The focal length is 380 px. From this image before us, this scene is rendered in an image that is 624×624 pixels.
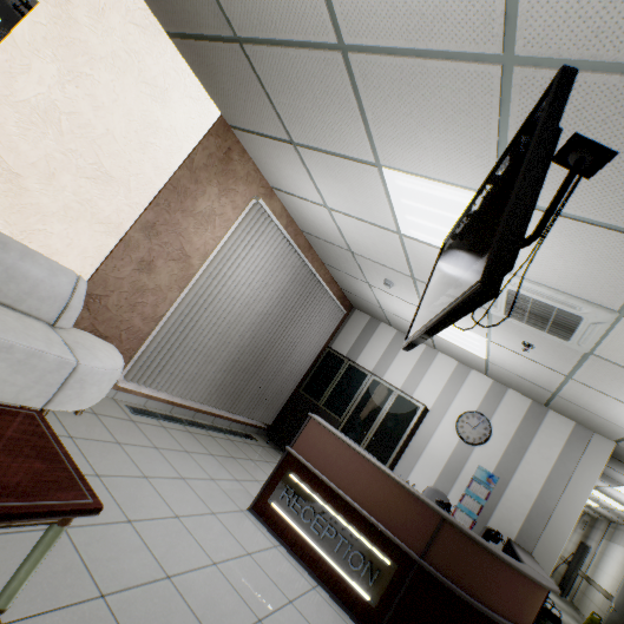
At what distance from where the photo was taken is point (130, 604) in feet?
6.77

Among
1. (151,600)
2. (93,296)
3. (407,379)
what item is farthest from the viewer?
(407,379)

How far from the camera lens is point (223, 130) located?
13.5 ft

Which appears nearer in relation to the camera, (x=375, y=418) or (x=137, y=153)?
(x=137, y=153)

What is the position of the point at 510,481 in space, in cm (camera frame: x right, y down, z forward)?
(320, 273, 607)

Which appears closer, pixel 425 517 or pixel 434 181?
pixel 434 181

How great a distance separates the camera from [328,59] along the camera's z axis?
2437 millimetres

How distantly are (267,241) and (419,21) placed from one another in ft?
11.8

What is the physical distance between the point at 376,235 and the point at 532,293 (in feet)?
5.69

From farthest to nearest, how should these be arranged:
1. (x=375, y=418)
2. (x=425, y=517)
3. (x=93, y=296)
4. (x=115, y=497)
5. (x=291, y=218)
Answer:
(x=375, y=418)
(x=291, y=218)
(x=93, y=296)
(x=425, y=517)
(x=115, y=497)

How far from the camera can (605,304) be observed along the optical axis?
2939 mm

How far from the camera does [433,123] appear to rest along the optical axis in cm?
238

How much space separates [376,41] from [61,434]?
3666mm

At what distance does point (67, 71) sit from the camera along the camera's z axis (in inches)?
116

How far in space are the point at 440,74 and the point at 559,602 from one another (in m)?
16.7

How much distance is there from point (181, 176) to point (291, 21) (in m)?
2.11

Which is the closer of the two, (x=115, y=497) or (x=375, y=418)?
(x=115, y=497)

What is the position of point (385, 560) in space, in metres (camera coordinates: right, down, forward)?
(0.66, 2.22, 3.39)

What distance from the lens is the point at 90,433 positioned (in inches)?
136

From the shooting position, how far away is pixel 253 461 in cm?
569

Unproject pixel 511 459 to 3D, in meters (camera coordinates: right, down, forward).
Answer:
(3.28, 2.42, 6.19)

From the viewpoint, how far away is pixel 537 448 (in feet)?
20.0

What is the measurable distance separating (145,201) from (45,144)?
949mm
